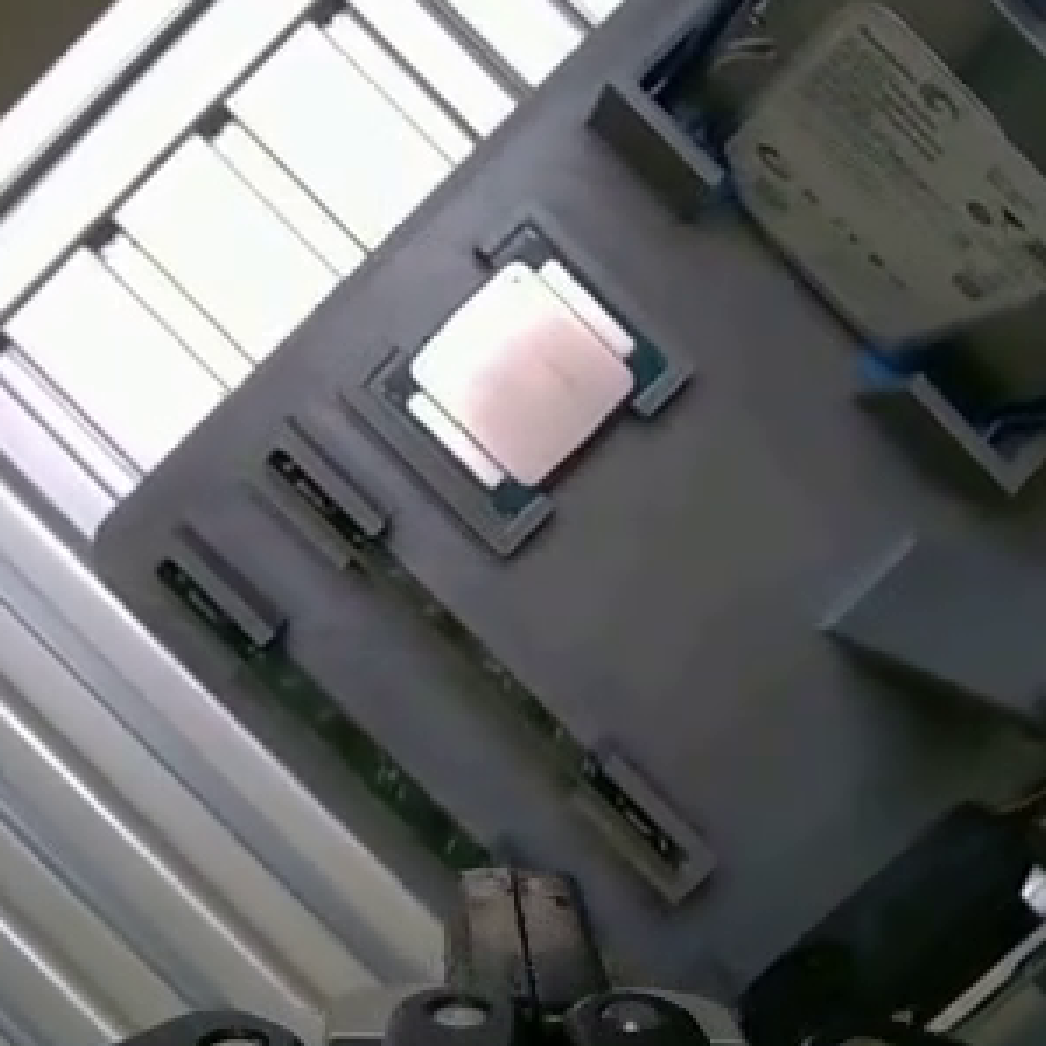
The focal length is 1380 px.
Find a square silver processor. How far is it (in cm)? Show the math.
Pixel: (523, 372)
Opposite edges: (450, 448), (596, 302)
Apparent size = √((596 - 450)² + (448 - 302)²) = 206 px
Actual size ≈ 4.8 cm
Depth = focal length × actual size / apparent size = 1380 × 4.8 / 206 = 32.2 cm
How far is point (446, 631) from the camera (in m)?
0.34
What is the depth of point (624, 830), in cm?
31.6
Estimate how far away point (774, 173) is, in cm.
29.4
